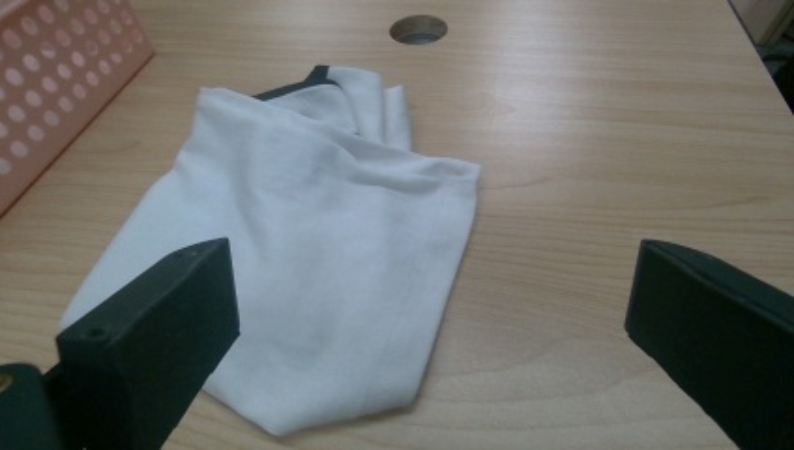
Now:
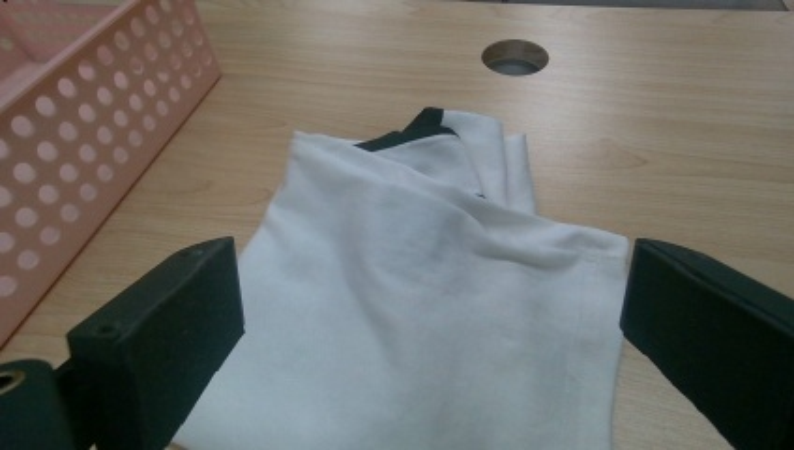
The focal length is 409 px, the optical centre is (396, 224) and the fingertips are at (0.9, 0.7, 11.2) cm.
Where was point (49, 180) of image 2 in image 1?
out of view
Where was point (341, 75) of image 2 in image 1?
[263, 50]
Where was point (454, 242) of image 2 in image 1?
[329, 171]
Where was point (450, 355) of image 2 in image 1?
[314, 253]
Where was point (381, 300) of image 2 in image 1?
[259, 214]
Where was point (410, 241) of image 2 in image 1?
[289, 169]
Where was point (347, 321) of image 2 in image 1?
[233, 233]
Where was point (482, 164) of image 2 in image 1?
[361, 109]
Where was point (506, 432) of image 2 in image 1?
[354, 308]
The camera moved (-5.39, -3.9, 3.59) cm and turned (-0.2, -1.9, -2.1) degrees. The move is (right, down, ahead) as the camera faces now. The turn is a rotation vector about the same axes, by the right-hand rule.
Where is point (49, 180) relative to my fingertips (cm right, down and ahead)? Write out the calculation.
Same point in image 1: out of view, so can't triangulate
Estimated depth ≈ 20.4 cm
Right of the camera ≈ -17.5 cm
Down from the camera ≈ -2.2 cm
From the fingertips = (right, down, depth) - fingertips = (-17.5, -2.2, 20.4) - (0.9, 0.7, 11.2) = (-18.4, -2.9, 9.2) cm
Between the fingers? no
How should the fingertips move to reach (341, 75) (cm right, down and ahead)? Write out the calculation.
Same point in image 1: (263, 50)
Lens distortion: small
Corrected for the turn = (263, 50) rotated by (0.2, 1.9, 2.1) degrees = (284, 46)
Disparity in x = 284 - 341 = -57 px
Pixels from centre = 284 - 396 = -112 px
Depth = (focal length * move right - pixels from centre * move ahead) / disparity = (409 * (-5.39) - (-112) * 3.59) / (-57) = (-2204.51 - (-402.08)) / (-57) = -1802.43 / (-57) = 31.6 cm
Right of the camera = (x - centre x) * depth / focal length = (341 - 396) * 31.6 / 409 = -4.2 cm
Down from the camera = (y - centre y) * depth / focal length = (75 - 224) * 31.6 / 409 = -11.5 cm
From the fingertips = (right, down, depth) - fingertips = (-4.2, -11.5, 31.6) - (0.9, 0.7, 11.2) = (-5.1, -12.2, 20.4) cm
Between the fingers? no
